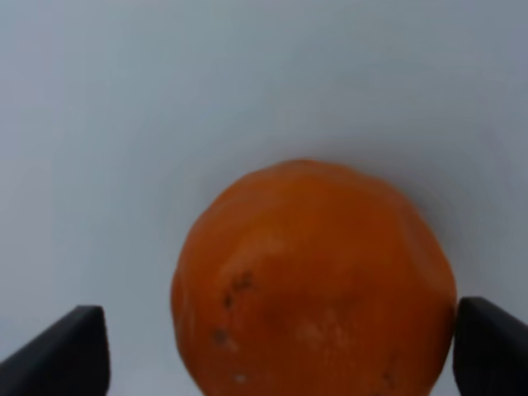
[request] If I want the fingers aimed exactly at the orange seen at column 313, row 281, how do I shift them without going forward?
a) 6 mm right, 21 mm down
b) 6 mm right, 21 mm up
[reply] b)
